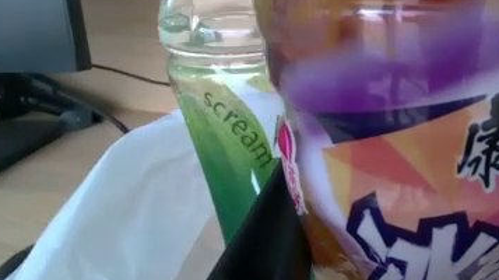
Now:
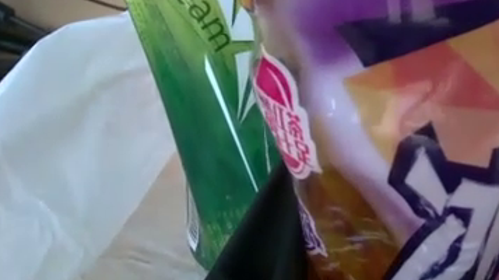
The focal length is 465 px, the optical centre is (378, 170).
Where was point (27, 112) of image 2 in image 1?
[98, 205]
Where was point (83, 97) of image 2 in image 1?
[139, 186]
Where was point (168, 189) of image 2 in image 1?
[205, 254]
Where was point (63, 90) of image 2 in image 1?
[125, 183]
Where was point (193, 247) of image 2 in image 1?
out of view
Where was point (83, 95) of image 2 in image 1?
[139, 185]
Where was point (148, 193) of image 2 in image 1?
[186, 261]
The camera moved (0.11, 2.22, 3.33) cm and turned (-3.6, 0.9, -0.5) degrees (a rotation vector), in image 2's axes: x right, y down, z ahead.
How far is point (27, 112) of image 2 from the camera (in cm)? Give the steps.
In image 1: (98, 205)
Lens distortion: small
With the camera's turn undone = (98, 205) rotated by (3.6, -0.9, 0.5) degrees = (89, 173)
Parallax in x = 89 - 27 = 62 px
Pixels from centre = 89 - 378 = -289 px
Depth = (focal length * move right - pixels from centre * move ahead) / parallax = (465 * 0.11 - (-289) * 3.33) / 62 = (51.15 - (-962.37)) / 62 = 1013.52 / 62 = 16.3 cm
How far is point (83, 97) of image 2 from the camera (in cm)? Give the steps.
In image 1: (139, 186)
Lens distortion: small
With the camera's turn undone = (139, 186) rotated by (3.6, -0.9, 0.5) degrees = (130, 155)
Parallax in y = 155 - 97 = 58 px
Pixels from centre = 155 - 170 = -15 px
Depth = (focal length * move down - pixels from centre * move ahead) / parallax = (465 * 2.22 - (-15) * 3.33) / 58 = (1032.3 - (-49.95)) / 58 = 1082.25 / 58 = 18.7 cm
